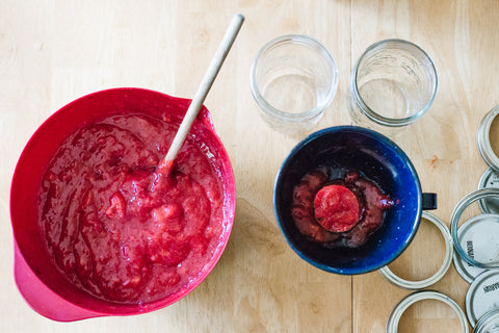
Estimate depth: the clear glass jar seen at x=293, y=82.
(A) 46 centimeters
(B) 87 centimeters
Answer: B
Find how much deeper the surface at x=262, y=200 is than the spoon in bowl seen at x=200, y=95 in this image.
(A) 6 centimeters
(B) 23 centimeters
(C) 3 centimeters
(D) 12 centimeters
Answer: D
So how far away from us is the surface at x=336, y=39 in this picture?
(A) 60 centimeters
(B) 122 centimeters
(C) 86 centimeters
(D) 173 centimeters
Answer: C
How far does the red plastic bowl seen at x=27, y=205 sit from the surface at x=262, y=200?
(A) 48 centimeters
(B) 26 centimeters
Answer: B
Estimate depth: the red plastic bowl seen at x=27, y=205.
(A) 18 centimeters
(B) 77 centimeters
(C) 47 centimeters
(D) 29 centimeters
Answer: B
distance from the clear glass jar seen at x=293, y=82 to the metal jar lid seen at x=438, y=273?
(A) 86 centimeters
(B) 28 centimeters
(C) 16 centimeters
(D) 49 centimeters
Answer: B
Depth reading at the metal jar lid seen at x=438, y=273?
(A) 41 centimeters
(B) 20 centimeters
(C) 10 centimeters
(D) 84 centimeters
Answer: D
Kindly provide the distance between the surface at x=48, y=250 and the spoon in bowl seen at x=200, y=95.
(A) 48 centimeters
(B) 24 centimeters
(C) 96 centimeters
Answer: B
